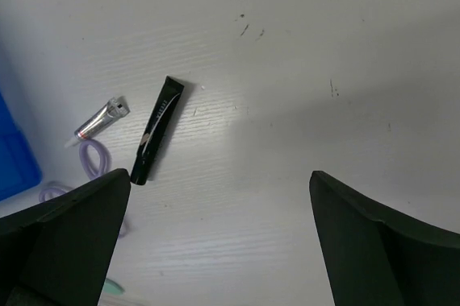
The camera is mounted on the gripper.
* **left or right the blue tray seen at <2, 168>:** left
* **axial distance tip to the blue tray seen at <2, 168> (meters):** 0.07
